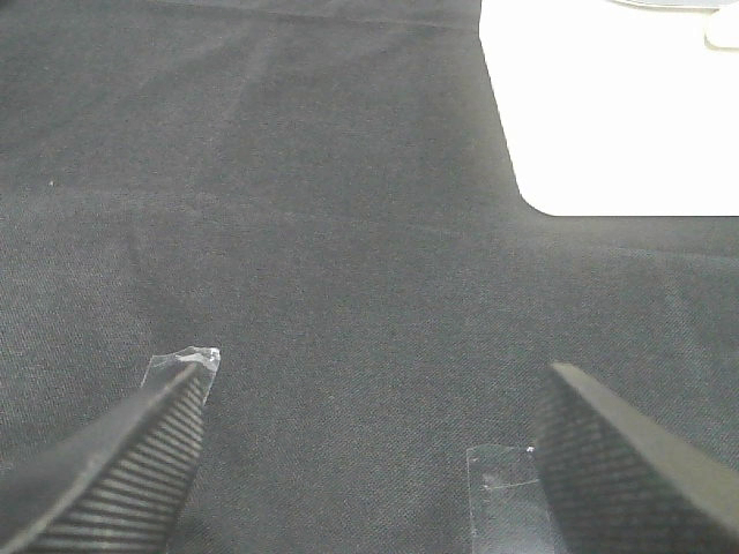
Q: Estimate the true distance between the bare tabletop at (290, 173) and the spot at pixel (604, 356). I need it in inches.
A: It comes to 11.4in.
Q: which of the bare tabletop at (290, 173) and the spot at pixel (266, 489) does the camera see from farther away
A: I'd go with the bare tabletop at (290, 173).
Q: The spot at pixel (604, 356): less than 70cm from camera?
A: Yes
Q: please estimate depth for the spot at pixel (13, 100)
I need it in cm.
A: The depth is 55.5cm.
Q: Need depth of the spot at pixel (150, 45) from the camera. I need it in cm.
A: The camera is 62.2cm from the spot at pixel (150, 45).
